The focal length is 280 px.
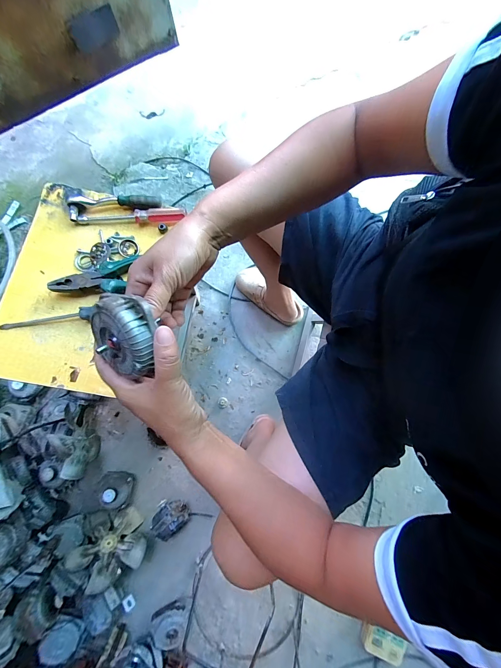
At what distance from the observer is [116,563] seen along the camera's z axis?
671 millimetres

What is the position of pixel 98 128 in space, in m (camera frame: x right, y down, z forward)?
(-0.578, -0.783, 1.052)

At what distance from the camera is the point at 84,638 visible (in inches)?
25.90

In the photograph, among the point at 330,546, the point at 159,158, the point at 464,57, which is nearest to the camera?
the point at 464,57

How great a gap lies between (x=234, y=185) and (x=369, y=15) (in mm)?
1436

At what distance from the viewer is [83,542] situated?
27.18 inches

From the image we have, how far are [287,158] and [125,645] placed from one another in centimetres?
107.1

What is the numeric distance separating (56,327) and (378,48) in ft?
5.25

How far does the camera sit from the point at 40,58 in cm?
75.0

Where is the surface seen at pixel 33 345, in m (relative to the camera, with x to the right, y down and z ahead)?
(-0.328, 0.018, 0.416)

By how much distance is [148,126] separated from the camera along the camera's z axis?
1059 millimetres

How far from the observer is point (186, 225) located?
26.9 centimetres

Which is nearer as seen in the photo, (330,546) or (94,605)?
(330,546)

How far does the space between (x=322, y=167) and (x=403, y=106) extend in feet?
0.28

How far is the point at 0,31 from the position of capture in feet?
2.21

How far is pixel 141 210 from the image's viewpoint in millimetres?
459

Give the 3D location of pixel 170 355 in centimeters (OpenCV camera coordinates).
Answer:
(-7.2, 2.0, 24.7)

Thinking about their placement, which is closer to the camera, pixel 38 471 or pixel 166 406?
pixel 166 406

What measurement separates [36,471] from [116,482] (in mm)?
212

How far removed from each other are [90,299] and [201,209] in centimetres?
27.4

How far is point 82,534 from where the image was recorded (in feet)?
2.28

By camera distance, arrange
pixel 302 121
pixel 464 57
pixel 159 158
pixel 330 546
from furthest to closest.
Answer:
1. pixel 302 121
2. pixel 159 158
3. pixel 330 546
4. pixel 464 57

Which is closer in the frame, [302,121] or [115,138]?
[115,138]
